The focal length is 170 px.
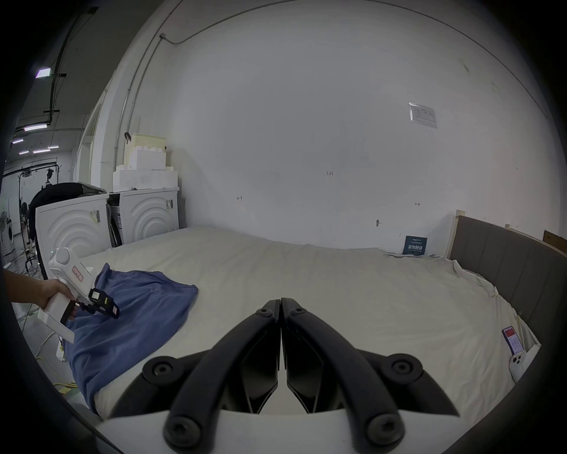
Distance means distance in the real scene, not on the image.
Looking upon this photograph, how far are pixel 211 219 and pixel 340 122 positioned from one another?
4.037ft

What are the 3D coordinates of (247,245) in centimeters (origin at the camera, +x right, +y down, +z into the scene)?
(-20.9, 10.5, 94.8)

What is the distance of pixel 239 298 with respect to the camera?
47.0 centimetres

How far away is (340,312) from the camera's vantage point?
0.427 metres

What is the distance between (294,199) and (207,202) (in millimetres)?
752

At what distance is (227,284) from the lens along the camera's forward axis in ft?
1.762

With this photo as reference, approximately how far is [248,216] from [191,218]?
0.626m

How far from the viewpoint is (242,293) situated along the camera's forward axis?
494 millimetres

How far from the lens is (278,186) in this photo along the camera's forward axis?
1.109 metres

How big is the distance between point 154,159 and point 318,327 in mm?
1521

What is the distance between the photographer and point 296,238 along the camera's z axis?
3.735 ft

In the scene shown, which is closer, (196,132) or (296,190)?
(296,190)

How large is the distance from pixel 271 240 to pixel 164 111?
1972mm

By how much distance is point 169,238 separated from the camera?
920 millimetres

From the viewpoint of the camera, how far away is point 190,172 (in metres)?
1.328

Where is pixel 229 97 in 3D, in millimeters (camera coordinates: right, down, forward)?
(-445, -1081, 1072)

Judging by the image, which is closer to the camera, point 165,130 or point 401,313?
point 401,313

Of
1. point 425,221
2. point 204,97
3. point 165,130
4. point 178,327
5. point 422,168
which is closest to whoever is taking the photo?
point 178,327

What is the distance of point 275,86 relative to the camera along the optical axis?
0.953 metres

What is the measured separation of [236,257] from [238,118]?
3.411 ft

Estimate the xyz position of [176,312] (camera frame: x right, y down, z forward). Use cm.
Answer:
(-27.9, 22.0, 34.3)

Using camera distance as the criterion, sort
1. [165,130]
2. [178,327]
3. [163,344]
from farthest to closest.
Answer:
[165,130]
[178,327]
[163,344]
